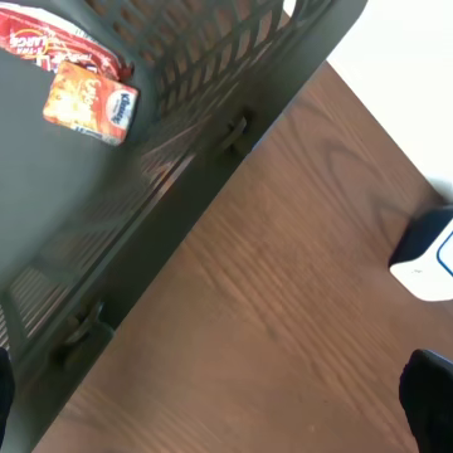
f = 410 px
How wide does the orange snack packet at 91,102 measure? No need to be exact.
7 cm
